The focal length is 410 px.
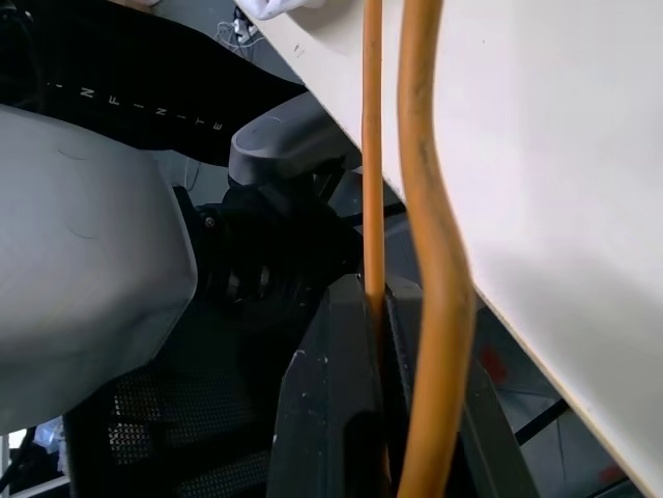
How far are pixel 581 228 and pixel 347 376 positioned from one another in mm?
96

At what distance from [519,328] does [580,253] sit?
31mm

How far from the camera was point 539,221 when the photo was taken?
12.9cm

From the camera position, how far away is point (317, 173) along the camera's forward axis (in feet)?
1.600

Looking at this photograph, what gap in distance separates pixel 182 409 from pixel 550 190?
0.978 feet

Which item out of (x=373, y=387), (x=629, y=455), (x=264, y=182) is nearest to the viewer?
(x=373, y=387)

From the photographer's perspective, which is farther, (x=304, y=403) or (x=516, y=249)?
(x=516, y=249)

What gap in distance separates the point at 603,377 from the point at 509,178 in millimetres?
66

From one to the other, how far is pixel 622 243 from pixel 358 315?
87mm

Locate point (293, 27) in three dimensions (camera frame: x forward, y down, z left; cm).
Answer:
(23.9, -13.1, 1.9)

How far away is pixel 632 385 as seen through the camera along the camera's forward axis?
0.111 metres

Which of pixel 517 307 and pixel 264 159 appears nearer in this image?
pixel 517 307

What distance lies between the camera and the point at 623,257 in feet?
0.366

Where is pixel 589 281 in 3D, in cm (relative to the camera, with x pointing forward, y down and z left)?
(11.8, 0.9, -7.6)

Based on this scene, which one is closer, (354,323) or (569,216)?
(354,323)

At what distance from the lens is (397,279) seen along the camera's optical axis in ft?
0.272

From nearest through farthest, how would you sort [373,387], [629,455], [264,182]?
[373,387] < [629,455] < [264,182]

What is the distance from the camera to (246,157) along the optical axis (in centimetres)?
44.1

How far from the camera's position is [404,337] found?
0.225 feet

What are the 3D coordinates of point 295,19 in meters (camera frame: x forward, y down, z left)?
(0.238, -0.136, 0.018)

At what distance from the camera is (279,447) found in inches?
2.31

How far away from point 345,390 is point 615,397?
9.7 cm

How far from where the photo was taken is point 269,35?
257 millimetres
